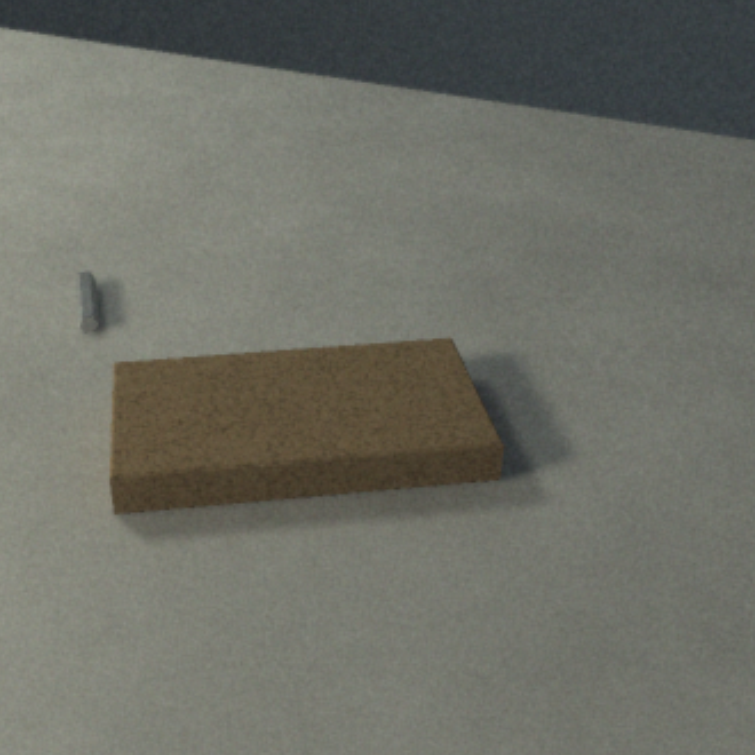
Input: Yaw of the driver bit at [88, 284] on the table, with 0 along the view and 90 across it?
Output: 17°
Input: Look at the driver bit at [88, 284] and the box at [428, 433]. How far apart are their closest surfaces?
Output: 4.0 cm
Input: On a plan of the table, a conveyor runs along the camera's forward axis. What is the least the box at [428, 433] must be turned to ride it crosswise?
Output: 11°
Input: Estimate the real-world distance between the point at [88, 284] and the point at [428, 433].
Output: 14.5 cm
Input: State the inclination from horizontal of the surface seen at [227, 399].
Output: 0°
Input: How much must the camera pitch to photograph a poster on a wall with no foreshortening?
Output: 34°
